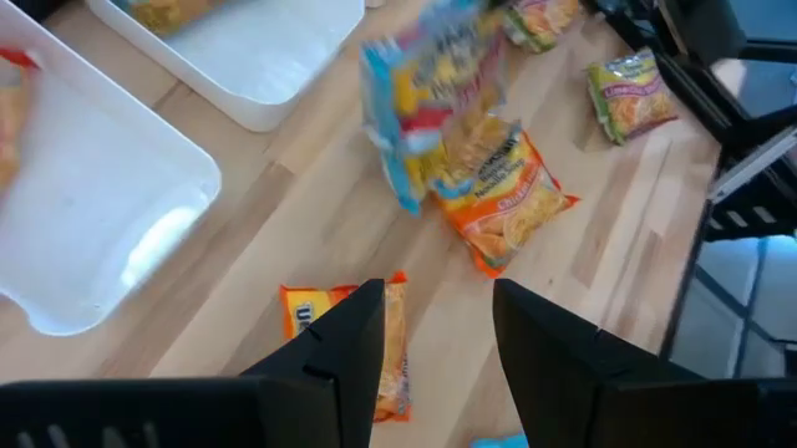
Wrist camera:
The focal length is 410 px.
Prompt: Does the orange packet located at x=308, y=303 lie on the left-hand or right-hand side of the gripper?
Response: Left

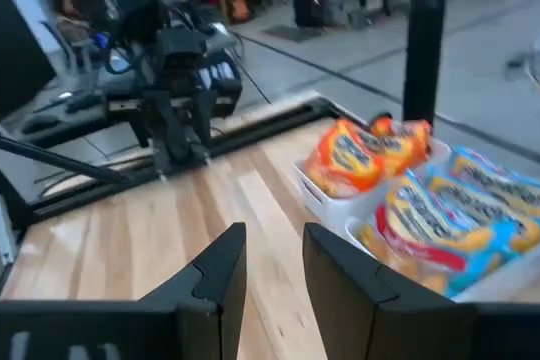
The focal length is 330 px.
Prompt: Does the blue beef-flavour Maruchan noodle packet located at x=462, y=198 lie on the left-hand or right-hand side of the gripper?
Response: Right

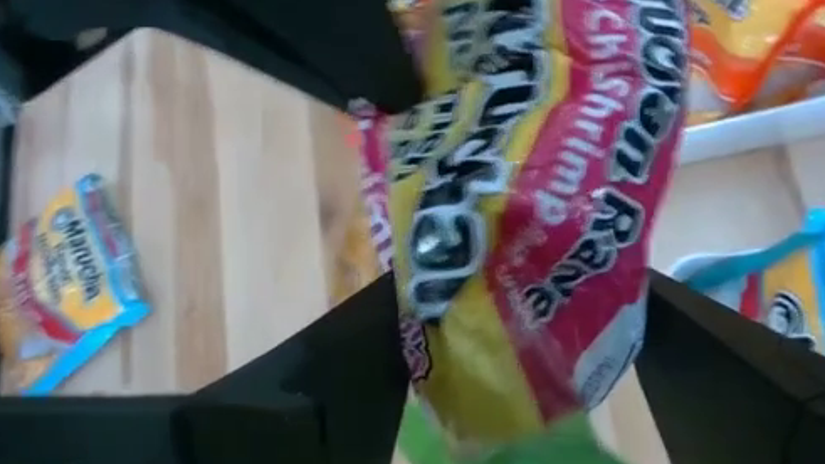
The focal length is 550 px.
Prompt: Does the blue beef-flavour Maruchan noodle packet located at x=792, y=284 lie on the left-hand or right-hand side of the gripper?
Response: Right

